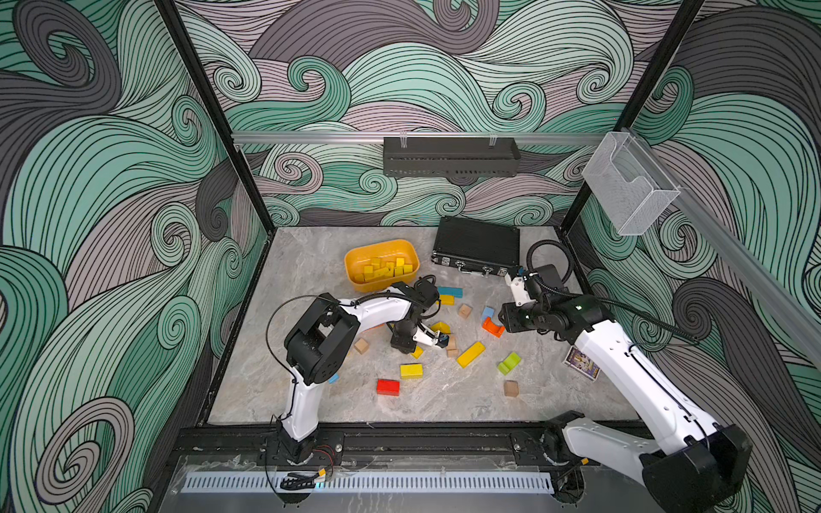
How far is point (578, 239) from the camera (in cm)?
120.3
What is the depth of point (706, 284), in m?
0.70
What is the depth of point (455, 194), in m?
1.17
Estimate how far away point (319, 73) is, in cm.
84.3
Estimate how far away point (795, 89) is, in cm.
54.4
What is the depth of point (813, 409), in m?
0.52
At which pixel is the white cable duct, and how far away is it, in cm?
(512, 482), 71.4 cm
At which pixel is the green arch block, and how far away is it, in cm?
(512, 361), 87.6 cm
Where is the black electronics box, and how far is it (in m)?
(462, 244), 1.121 m
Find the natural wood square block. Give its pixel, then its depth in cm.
(464, 311), 97.3 cm
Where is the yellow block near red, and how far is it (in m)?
(408, 371), 0.840 m
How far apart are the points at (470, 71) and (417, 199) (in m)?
0.47
